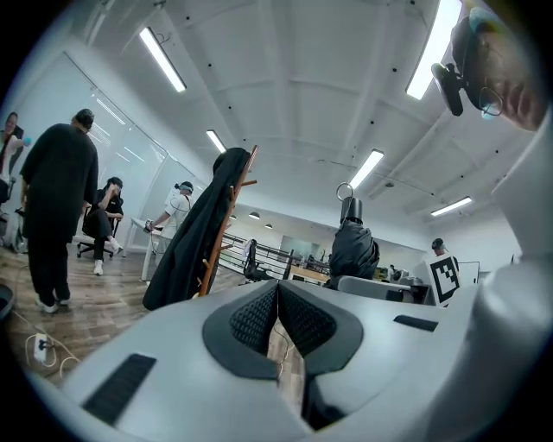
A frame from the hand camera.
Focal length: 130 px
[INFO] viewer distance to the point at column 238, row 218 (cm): 544.6
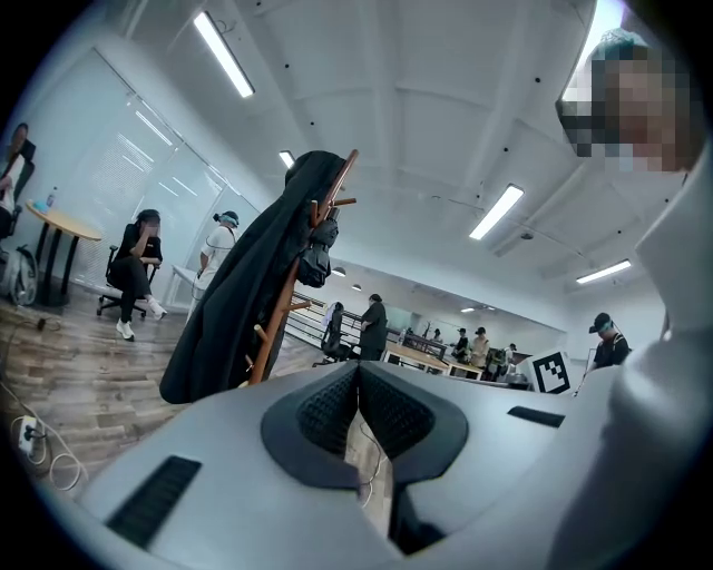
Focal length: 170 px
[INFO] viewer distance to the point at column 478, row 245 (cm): 368.8
